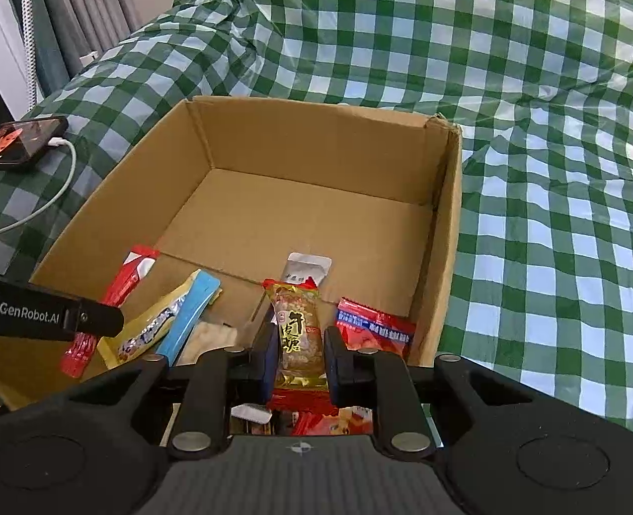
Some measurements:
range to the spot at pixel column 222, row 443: 57 millimeters
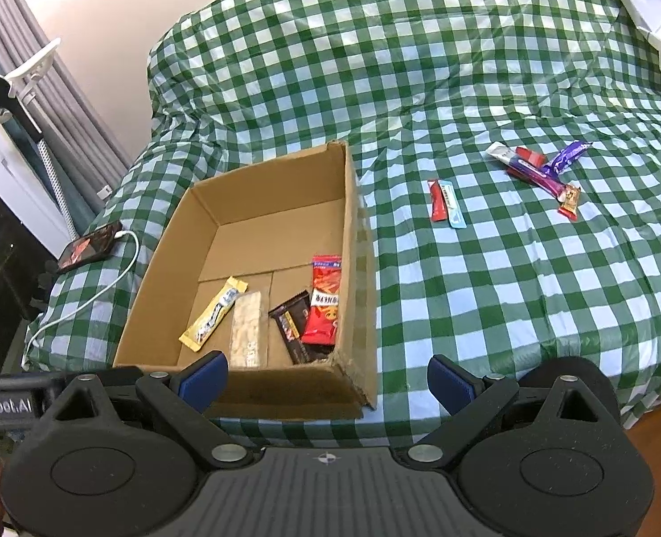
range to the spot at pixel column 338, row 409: 322 millimeters
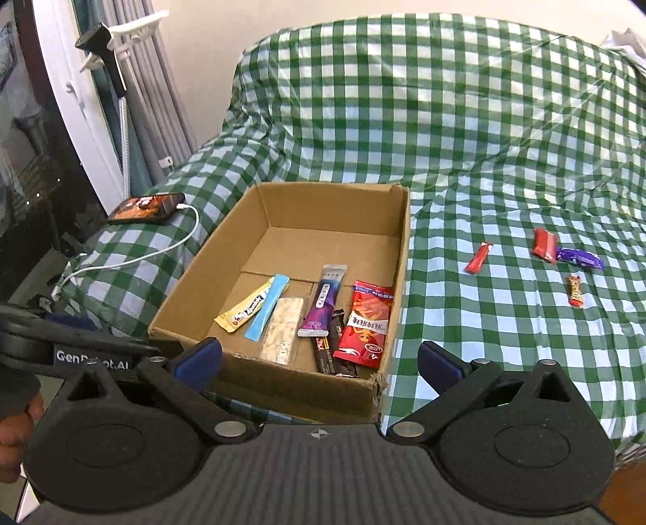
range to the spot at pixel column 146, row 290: 397 millimeters
